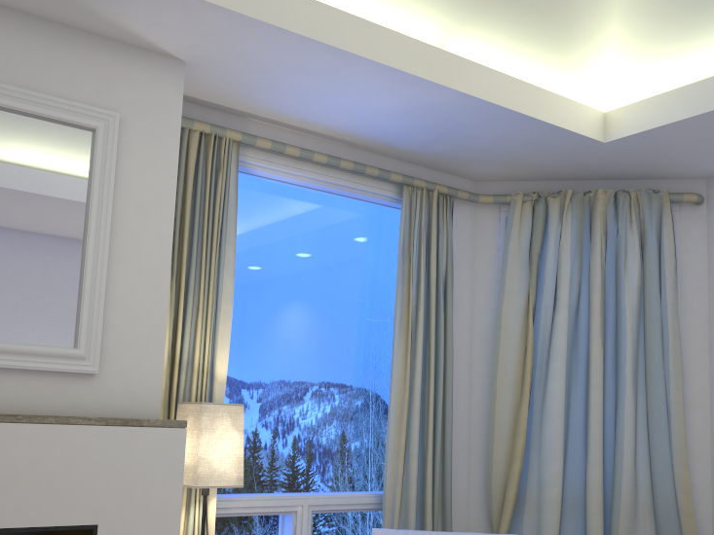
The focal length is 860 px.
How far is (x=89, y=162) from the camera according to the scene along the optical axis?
311 cm

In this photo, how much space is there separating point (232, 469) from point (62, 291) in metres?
0.92

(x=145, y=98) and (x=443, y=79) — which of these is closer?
(x=145, y=98)

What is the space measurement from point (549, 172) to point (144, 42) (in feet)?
7.35

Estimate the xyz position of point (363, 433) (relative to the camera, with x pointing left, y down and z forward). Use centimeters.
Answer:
(-3, 82, 420)

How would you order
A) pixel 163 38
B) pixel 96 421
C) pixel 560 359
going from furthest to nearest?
pixel 560 359, pixel 163 38, pixel 96 421

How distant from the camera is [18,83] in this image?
3010mm

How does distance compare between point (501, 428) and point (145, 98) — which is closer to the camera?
point (145, 98)

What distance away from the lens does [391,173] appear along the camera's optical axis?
430cm

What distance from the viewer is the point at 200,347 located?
3610 mm

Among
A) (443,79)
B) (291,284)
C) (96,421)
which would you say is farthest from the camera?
(291,284)

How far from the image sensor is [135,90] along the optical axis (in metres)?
3.26

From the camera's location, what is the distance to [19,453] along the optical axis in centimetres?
275

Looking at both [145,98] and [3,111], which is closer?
[3,111]

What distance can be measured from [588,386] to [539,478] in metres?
0.53

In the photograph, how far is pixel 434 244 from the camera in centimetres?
441

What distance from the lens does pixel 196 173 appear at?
3.74m

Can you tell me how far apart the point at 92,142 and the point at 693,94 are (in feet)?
8.08

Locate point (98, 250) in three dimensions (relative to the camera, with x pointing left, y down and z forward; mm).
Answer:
(900, -58, 3063)

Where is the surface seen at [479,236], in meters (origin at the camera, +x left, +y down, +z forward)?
(-0.67, -0.17, 4.70)

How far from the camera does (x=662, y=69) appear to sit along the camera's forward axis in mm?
3870

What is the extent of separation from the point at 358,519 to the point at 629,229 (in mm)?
2028

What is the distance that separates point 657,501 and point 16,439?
9.75 feet
